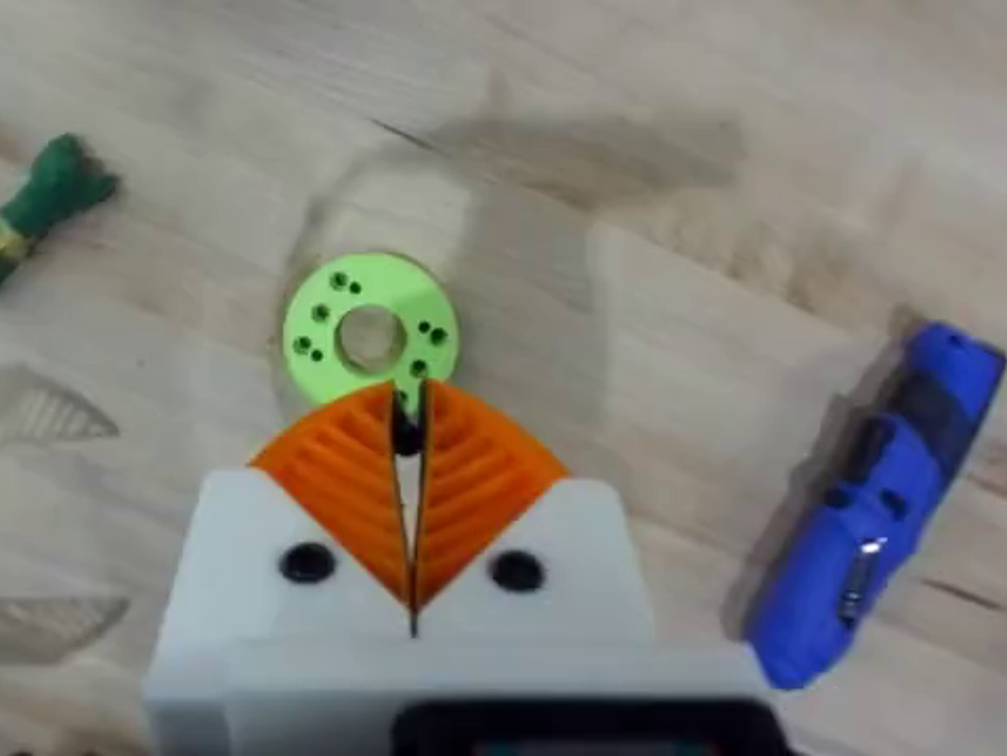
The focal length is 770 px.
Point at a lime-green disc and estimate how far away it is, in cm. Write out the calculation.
Pixel: (368, 339)
Endpoints: (287, 323), (458, 338)
Apparent span = sqrt((458 - 287)^2 + (338 - 323)^2) = 172 px
Actual span: about 8.7 cm
Distance = focal length * actual span / apparent span = 770 * 8.7 / 172 = 38.9 cm
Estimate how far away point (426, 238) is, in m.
0.397
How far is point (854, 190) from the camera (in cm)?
39.1
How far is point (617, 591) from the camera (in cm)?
13.3
